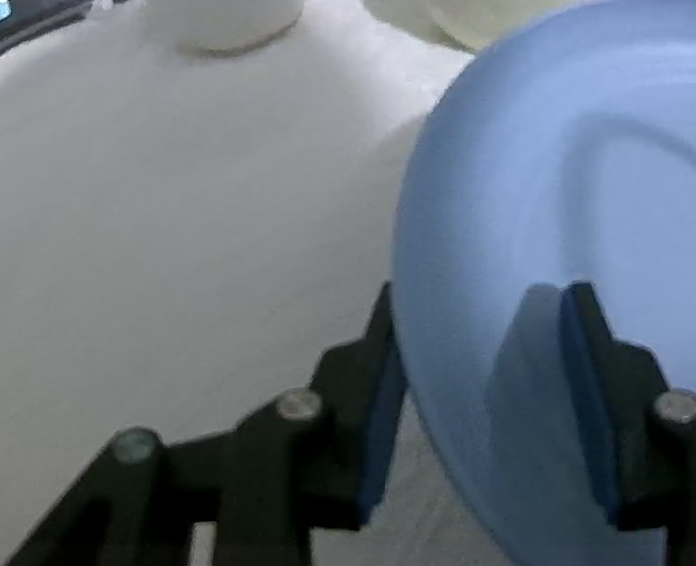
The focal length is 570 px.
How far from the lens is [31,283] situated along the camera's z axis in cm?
23.6

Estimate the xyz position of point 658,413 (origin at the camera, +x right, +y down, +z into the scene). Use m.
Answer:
(0.044, 0.021, 0.073)

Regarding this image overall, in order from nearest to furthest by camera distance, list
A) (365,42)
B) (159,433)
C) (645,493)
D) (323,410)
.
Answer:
1. (645,493)
2. (323,410)
3. (159,433)
4. (365,42)

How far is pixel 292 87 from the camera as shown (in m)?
0.291

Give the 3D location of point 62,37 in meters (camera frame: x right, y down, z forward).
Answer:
(-0.240, -0.175, 0.382)

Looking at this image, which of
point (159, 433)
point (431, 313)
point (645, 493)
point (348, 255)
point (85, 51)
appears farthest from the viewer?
point (85, 51)

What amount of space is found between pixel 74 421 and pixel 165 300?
0.063 m

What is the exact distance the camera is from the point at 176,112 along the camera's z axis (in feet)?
0.968

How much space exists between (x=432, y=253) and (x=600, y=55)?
0.304 ft

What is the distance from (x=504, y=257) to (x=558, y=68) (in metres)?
0.066

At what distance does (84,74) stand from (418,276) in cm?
33.1

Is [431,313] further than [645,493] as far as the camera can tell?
Yes

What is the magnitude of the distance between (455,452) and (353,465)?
22mm

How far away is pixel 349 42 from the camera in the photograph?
0.311 meters

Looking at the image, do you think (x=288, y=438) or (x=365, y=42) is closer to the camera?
(x=288, y=438)

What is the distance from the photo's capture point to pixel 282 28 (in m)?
0.319

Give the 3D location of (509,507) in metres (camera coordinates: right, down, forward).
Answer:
(0.026, 0.040, 0.091)

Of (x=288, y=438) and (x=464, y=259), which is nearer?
(x=288, y=438)

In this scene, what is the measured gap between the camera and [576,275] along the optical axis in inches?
5.04

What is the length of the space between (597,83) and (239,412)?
157 mm

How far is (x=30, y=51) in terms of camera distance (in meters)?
0.379

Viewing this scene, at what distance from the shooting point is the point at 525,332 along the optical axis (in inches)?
4.64

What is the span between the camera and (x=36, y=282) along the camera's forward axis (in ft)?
0.776
